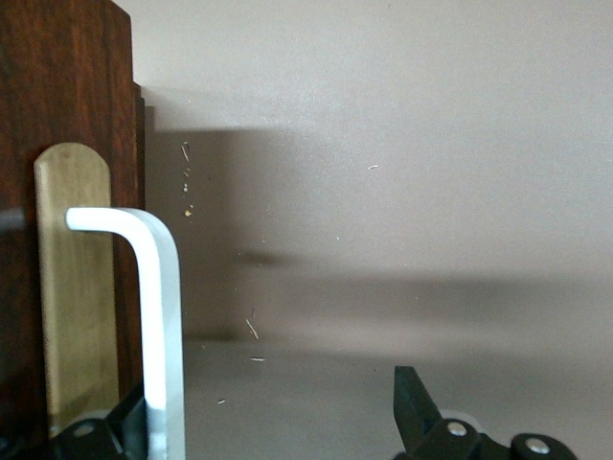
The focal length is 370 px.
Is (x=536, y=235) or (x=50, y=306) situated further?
(x=536, y=235)

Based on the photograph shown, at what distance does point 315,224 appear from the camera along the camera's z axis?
27.0cm

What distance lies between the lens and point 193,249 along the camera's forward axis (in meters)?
0.29

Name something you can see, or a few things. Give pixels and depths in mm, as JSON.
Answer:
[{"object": "handle", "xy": [157, 326], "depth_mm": 116}]

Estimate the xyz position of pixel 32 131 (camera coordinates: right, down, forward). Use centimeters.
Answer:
(-9.2, -3.4, 12.2)

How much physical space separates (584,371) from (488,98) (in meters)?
0.20

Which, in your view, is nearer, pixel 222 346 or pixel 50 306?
pixel 50 306

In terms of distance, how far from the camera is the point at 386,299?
268 millimetres

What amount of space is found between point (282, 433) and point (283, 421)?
0.42 inches

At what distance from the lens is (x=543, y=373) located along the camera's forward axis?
25.6 cm

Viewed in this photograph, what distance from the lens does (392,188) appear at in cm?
25.9

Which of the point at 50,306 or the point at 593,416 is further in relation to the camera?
the point at 593,416

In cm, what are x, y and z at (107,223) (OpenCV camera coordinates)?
(-6.6, -0.3, 12.1)

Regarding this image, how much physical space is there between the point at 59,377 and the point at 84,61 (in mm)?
116

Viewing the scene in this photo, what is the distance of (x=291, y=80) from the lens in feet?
0.86

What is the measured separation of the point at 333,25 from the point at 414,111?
8.2cm

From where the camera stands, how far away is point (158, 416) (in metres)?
0.12

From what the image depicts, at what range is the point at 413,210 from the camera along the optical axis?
25.9 centimetres
